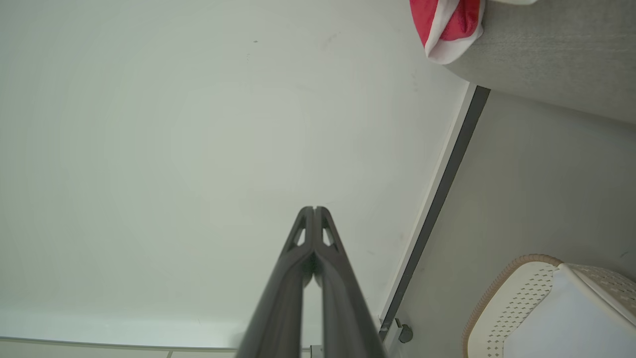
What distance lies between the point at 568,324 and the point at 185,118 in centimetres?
86.5

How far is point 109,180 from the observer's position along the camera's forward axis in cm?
66.7

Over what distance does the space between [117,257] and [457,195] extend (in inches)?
44.50

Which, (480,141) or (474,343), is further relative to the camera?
(480,141)

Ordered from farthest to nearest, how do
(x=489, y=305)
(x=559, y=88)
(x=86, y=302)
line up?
(x=86, y=302)
(x=489, y=305)
(x=559, y=88)

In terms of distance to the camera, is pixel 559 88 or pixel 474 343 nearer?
pixel 559 88

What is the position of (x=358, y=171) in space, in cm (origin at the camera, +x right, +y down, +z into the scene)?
(12.1, -7.8, 70.6)

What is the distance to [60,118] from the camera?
57.1cm

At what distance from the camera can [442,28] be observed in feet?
0.733

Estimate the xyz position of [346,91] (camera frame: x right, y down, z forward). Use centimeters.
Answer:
(7.2, -26.1, 59.1)

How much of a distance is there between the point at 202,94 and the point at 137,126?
19.3 cm

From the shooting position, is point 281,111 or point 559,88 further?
point 281,111

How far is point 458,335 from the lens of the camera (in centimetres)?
67.6

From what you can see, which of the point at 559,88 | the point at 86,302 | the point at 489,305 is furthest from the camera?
the point at 86,302

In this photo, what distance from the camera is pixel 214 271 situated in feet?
2.886

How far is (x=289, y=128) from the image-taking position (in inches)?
24.80

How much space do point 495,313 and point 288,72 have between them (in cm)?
65.6

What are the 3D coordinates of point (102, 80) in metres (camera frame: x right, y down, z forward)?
(-0.497, -0.271, 0.541)

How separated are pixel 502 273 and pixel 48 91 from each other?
3.362 feet

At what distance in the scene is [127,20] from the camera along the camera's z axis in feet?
1.598

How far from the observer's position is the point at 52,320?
3.214ft

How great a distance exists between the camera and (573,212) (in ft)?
1.359

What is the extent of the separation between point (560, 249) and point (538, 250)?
0.042 metres
